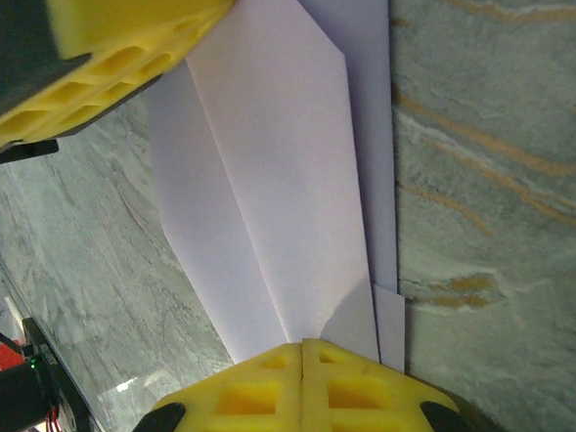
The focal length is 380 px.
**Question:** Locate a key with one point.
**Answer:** I can't find the key in this picture.

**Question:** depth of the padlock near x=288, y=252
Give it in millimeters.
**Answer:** The camera can't see the padlock from here.

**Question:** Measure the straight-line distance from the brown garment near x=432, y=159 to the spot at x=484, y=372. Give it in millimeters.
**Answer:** I don't see a brown garment.

